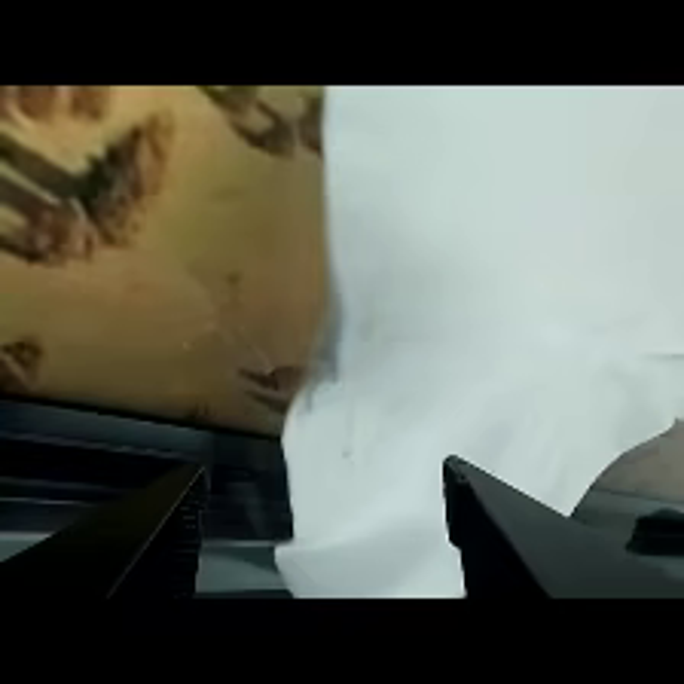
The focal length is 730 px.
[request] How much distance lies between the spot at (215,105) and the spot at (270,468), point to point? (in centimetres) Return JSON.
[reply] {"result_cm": 13.2}
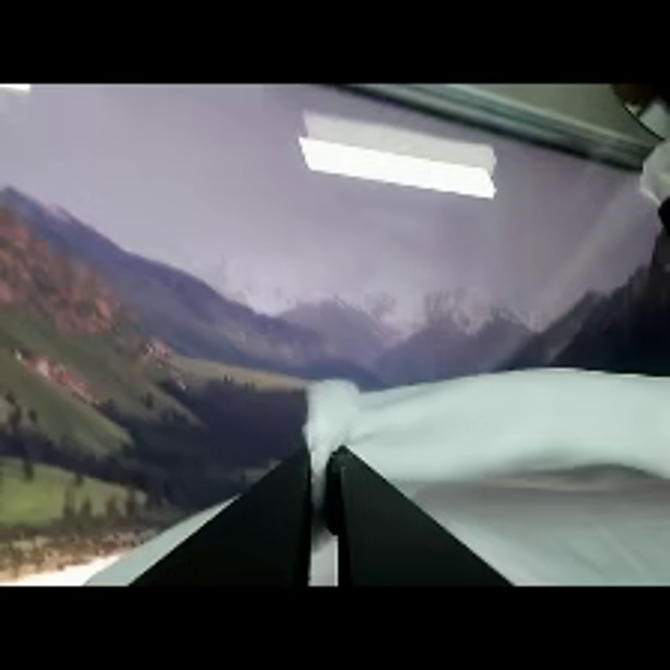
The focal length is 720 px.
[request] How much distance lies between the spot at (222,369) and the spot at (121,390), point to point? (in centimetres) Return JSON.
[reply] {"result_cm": 10.0}
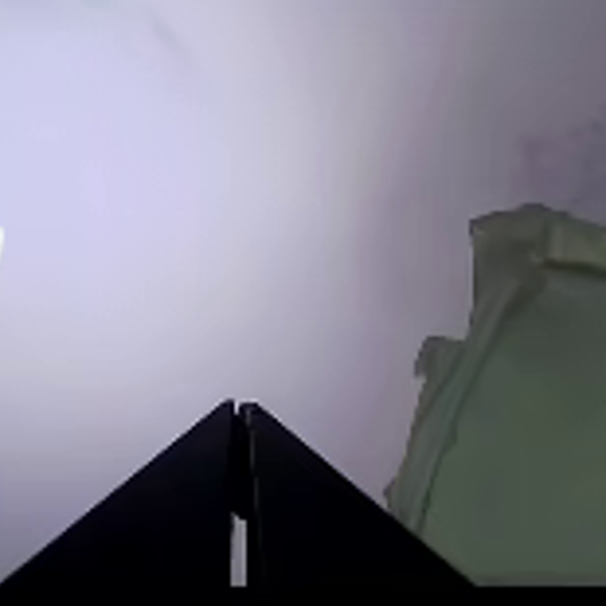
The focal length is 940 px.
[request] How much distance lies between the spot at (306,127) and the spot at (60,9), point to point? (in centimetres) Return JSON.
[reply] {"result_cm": 11.9}
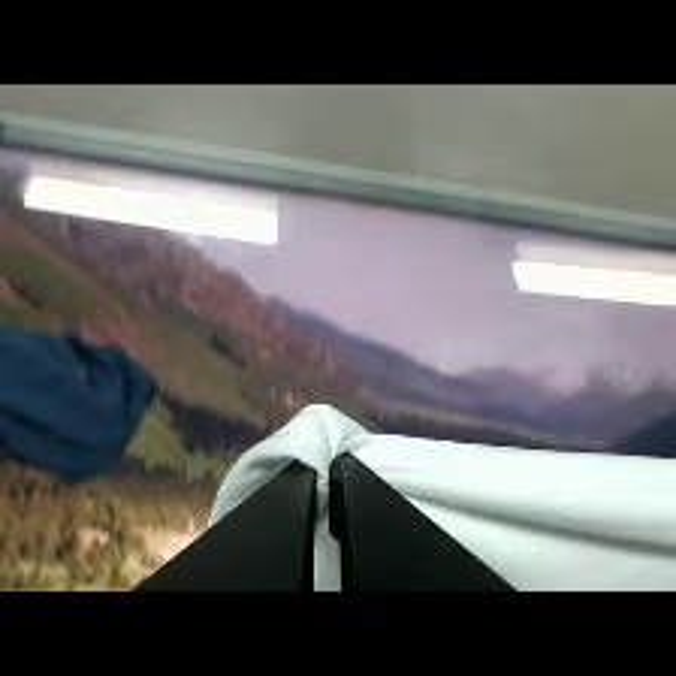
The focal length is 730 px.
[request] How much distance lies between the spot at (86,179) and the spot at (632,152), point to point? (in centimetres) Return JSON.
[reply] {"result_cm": 74.3}
